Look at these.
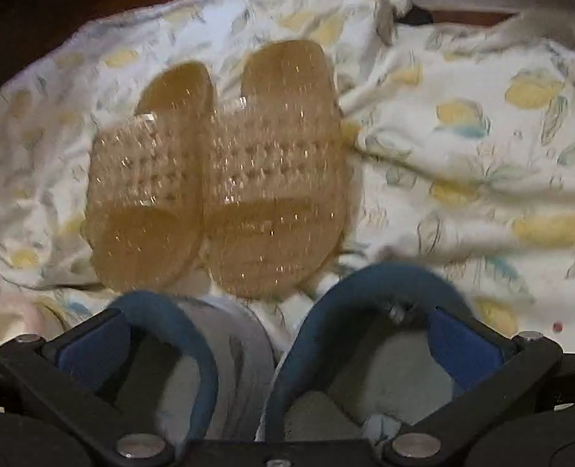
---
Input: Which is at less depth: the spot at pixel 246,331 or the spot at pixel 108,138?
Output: the spot at pixel 246,331
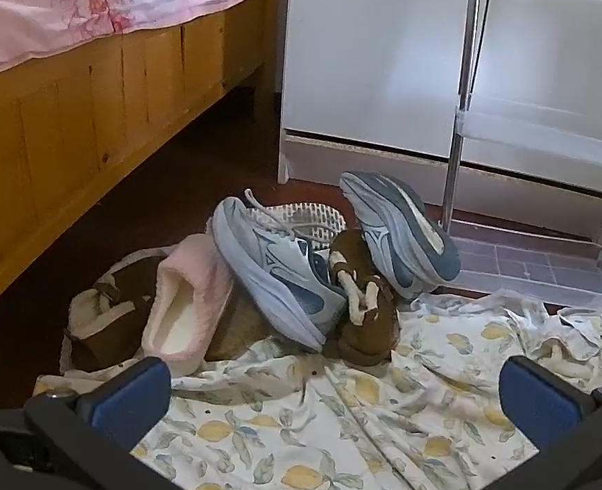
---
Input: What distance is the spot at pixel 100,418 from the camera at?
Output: 10.2 cm
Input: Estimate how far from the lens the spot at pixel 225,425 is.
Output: 58.8 cm
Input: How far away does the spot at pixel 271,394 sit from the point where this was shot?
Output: 62.2 cm
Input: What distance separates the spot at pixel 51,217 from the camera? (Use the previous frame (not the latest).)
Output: 37.8 cm
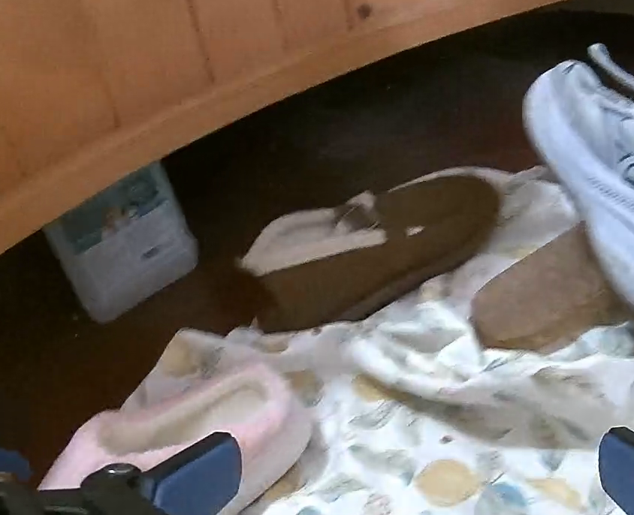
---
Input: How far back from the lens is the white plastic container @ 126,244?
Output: 54.3 cm
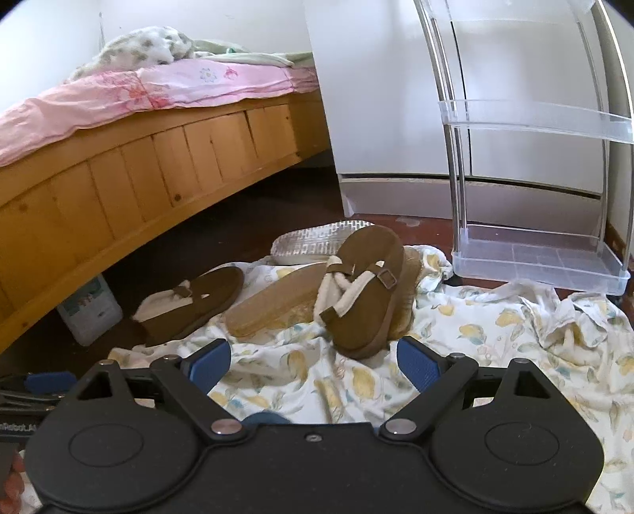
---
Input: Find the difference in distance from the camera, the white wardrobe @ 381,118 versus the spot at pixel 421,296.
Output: 17.8 cm
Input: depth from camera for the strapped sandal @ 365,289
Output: 38.9 cm
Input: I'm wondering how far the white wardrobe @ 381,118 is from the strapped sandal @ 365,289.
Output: 45.6 cm
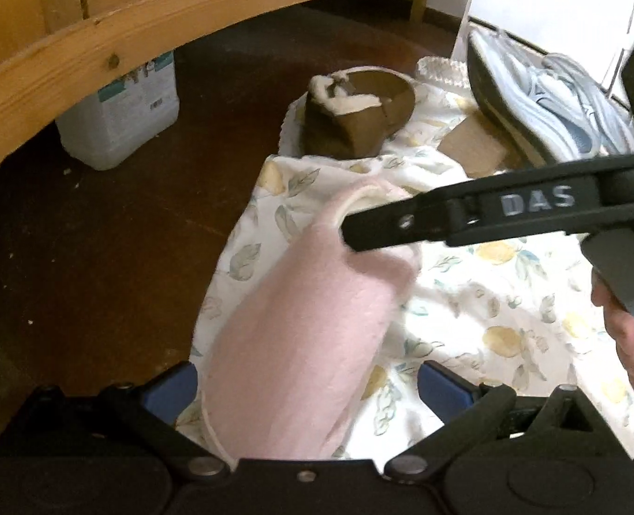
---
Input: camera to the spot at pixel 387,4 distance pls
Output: 92.6 cm
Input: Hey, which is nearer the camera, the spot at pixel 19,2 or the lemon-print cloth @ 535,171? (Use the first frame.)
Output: the lemon-print cloth @ 535,171
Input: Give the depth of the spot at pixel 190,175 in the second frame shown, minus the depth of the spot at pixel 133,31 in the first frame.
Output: 58.6 cm
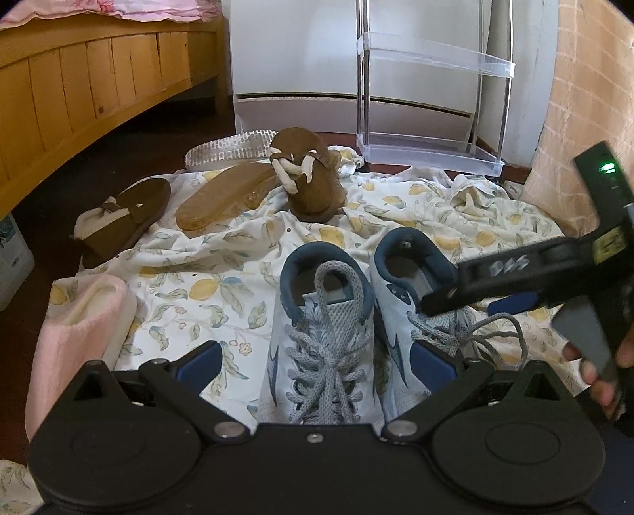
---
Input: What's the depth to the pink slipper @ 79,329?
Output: 21.4 cm
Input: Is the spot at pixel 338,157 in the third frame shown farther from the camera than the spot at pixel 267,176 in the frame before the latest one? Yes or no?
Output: yes
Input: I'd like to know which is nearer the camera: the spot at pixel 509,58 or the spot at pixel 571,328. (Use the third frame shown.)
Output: the spot at pixel 571,328
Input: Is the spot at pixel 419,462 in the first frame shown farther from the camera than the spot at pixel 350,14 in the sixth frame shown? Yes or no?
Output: no
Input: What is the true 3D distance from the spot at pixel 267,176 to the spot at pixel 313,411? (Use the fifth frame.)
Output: 19.1 cm
